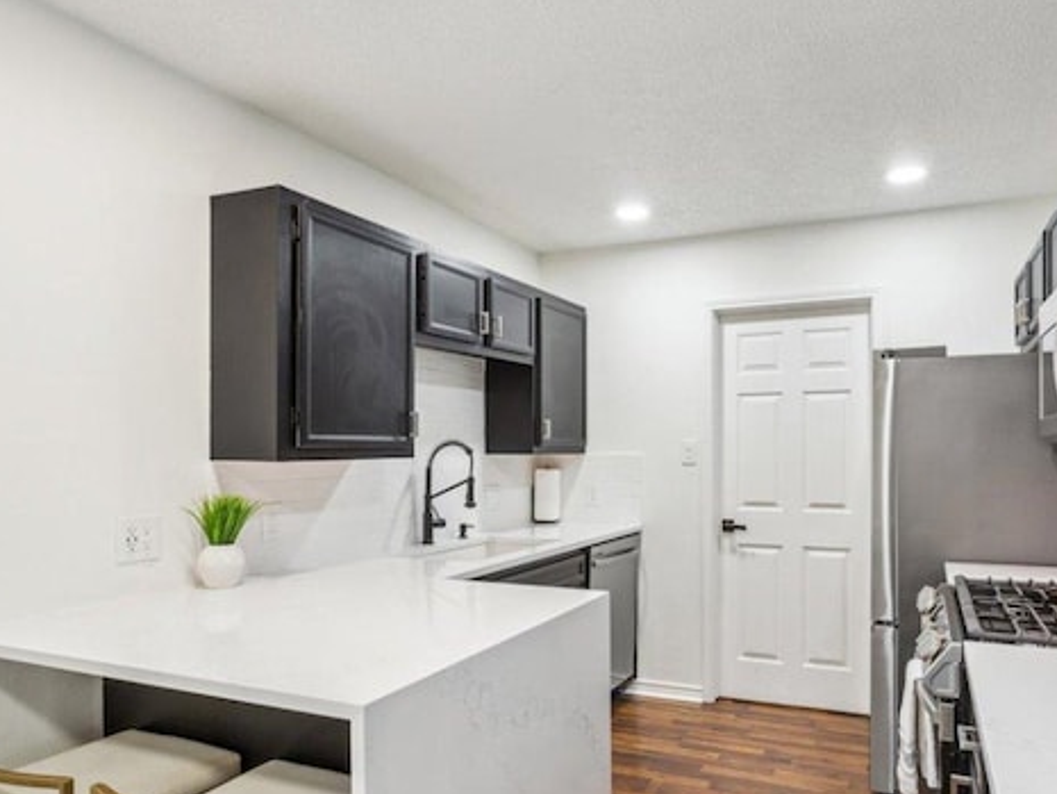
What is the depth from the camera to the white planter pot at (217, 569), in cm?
217.0
